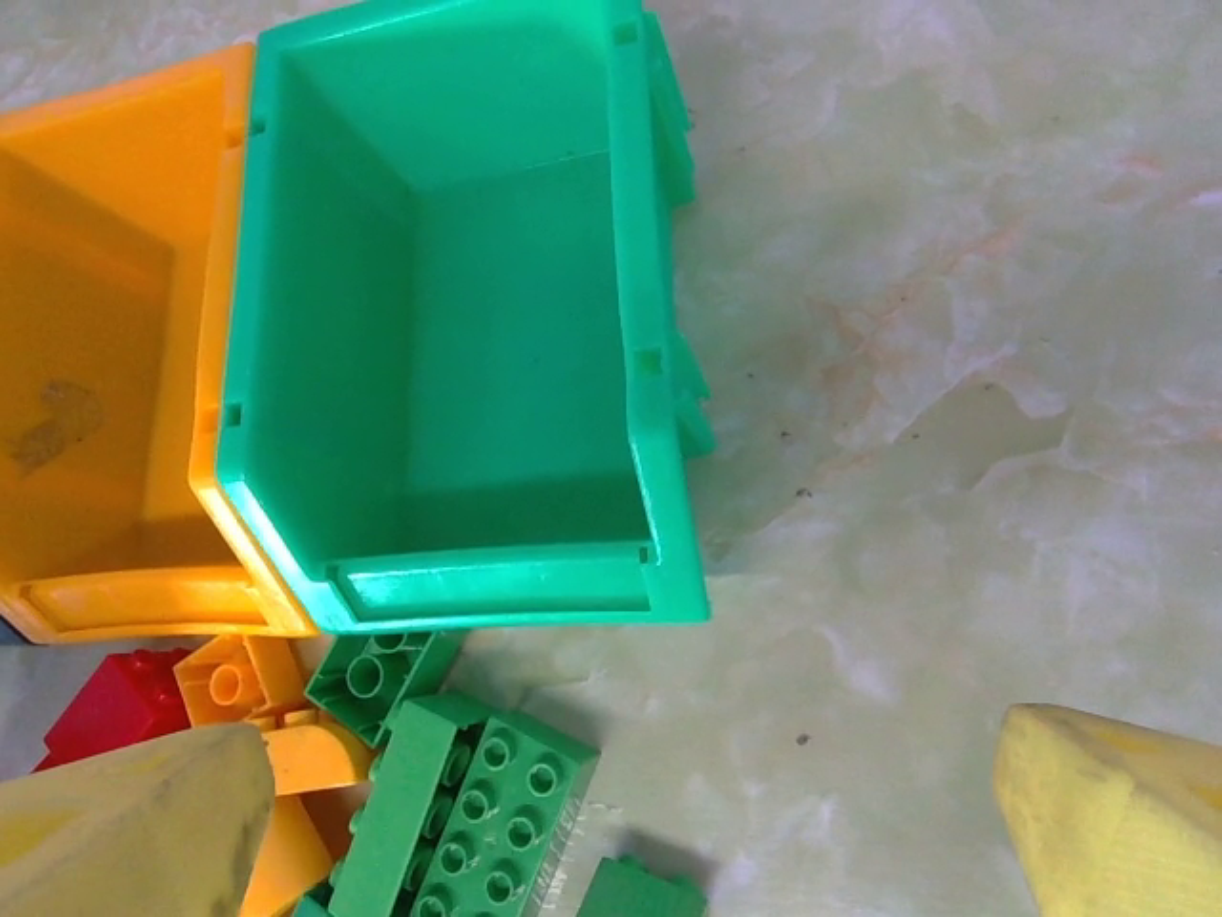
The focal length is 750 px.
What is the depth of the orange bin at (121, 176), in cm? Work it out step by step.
True span ~ 18.3 cm
Edge pixels: (100, 90), (159, 633)
Span in the image = sqrt((159 - 100)**2 + (633 - 90)**2) = 546 px
Distance from the camera = focal length * true span / span in the image = 750 * 18.3 / 546 = 25.1 cm
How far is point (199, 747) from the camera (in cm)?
8.2
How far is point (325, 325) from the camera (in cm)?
22.8
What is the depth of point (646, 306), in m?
0.171
